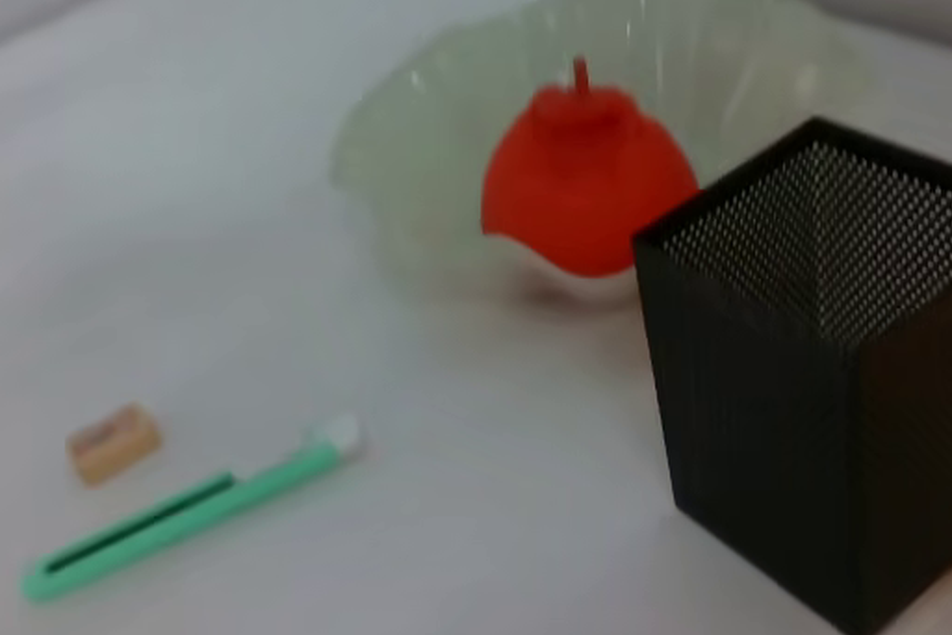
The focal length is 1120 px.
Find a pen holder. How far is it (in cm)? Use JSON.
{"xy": [830, 381], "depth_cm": 25.4}
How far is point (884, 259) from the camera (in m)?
0.322
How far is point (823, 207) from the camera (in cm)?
32.8
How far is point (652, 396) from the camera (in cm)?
39.8
